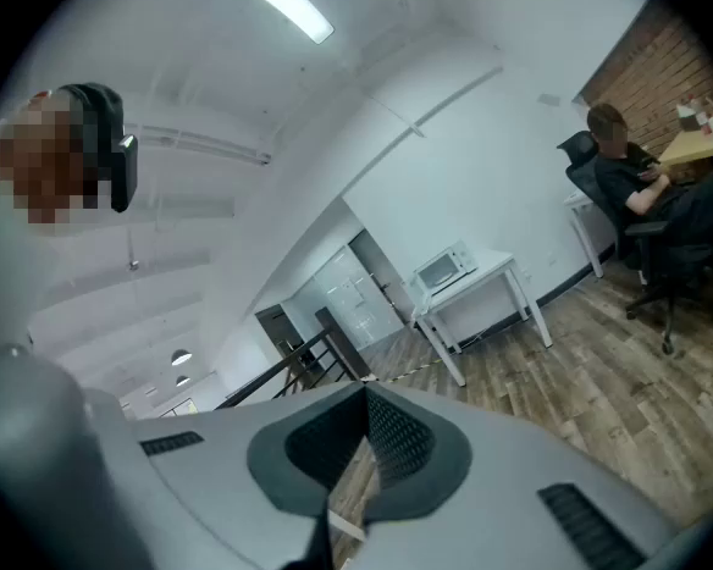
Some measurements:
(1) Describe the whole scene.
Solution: This is a tilted, wide-angle view of an indoor room with white walls, a wood-look floor and a brick-patterned wall at the right. A microwave sits on a white table near the middle, and a person in dark clothes sits on an office chair to the right. Grey gripper parts fill the bottom of the picture, and part of another person's head shows at the upper left.
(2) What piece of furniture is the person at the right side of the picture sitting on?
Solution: A black office chair
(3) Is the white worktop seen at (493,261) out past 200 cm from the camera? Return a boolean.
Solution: False
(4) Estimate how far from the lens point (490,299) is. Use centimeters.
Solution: 159 cm.
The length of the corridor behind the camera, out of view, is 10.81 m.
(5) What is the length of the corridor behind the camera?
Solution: 10.81 m
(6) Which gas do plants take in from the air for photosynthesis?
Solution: Carbon dioxide
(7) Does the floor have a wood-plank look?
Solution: Yes, it does.
